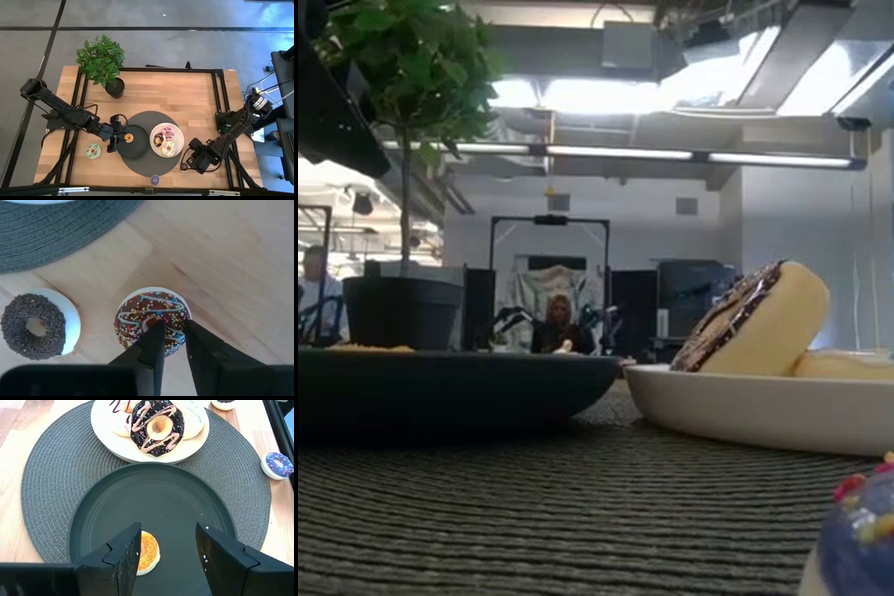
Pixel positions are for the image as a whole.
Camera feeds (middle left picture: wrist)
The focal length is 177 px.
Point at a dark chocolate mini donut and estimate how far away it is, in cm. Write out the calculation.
Position in the image: (34, 326)
Opposite edges: (1, 325), (65, 327)
Apparent size = √((65 − 1)² + (327 − 325)²) = 64 px
True size ≈ 4.1 cm
Distance = focal length × true size / apparent size = 177 × 4.1 / 64 = 11.3 cm
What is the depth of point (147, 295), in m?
0.099
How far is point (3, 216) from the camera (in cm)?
11.1
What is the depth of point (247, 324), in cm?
12.7
